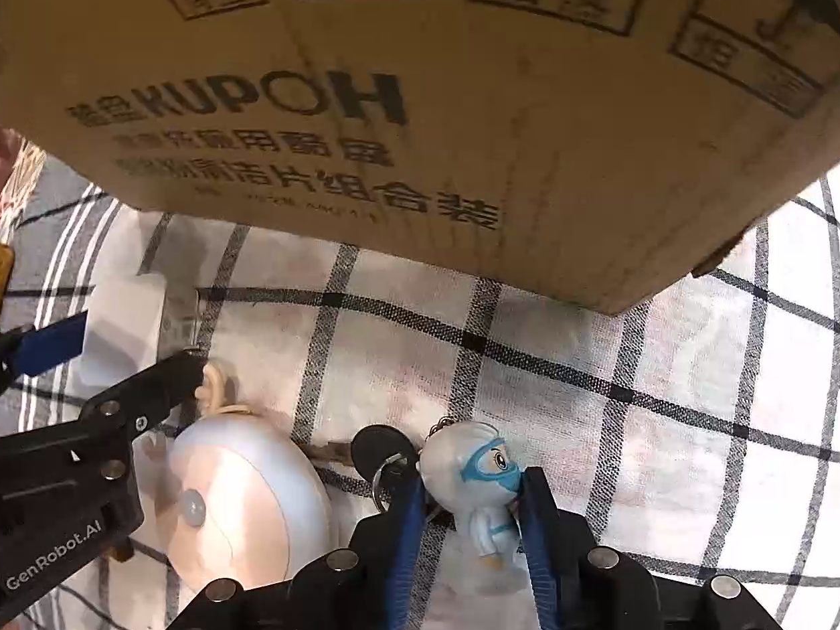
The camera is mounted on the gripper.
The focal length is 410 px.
Distance from the little white figurine at x=468, y=471 to the cardboard box at x=561, y=106? [centimetres]
Answer:
8.6
How wide is the little white figurine at x=468, y=471, for grasping purposes? [centimetres]
Answer:
2.1
Need depth of the cardboard box at x=561, y=106 from the camera. [centimetres]
Answer:
4.4
The little white figurine at x=468, y=471 is how far from the camera? [centimetres]
Answer:
10.5
